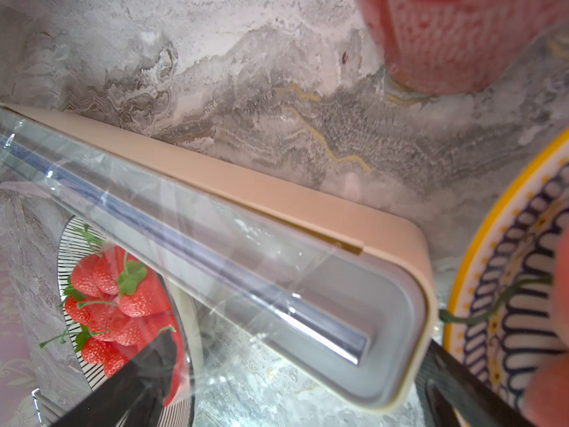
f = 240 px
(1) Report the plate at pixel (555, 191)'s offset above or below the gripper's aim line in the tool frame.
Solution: 0.059 meters up
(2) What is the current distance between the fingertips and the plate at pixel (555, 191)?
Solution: 0.102 meters
